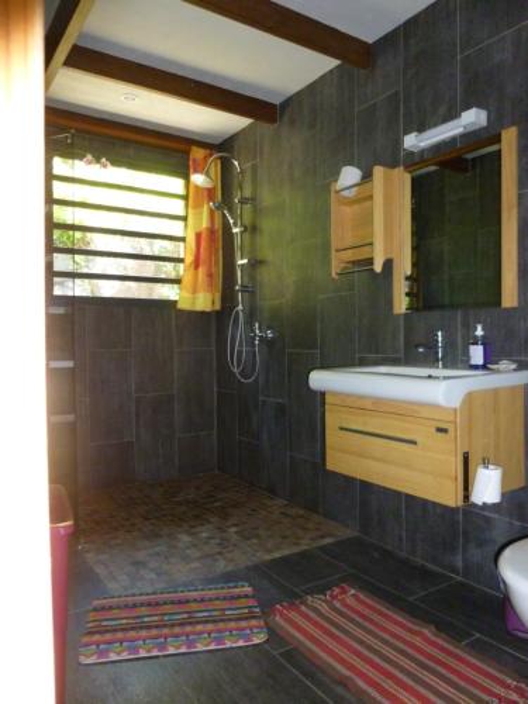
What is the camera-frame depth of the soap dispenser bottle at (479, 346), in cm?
217.2
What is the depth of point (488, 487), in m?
1.835
